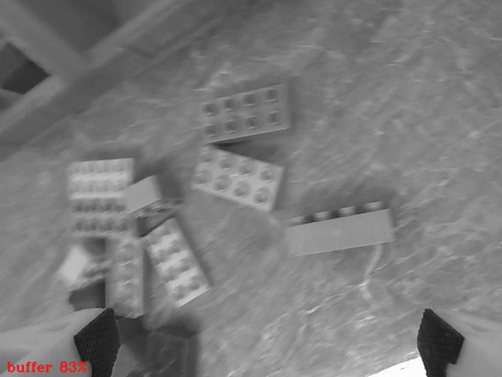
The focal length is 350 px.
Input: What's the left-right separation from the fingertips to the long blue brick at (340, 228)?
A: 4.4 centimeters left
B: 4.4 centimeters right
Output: B: 4.4 centimeters right
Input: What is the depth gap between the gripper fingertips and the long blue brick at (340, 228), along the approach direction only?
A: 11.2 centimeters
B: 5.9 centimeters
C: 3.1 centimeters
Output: A: 11.2 centimeters
